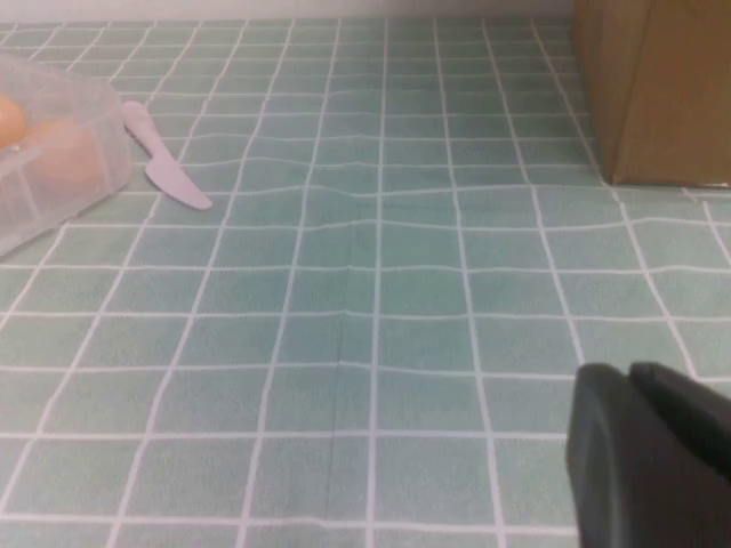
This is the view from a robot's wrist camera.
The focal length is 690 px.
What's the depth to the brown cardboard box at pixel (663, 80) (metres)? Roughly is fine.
0.39 metres

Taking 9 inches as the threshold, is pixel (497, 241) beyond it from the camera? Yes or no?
Yes

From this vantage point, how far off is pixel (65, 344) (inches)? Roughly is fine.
13 inches

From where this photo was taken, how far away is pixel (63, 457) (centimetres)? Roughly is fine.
29 centimetres

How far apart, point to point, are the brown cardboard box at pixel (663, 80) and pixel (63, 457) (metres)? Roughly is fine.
0.36 metres

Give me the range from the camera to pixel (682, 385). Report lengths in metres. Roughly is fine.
0.10 metres

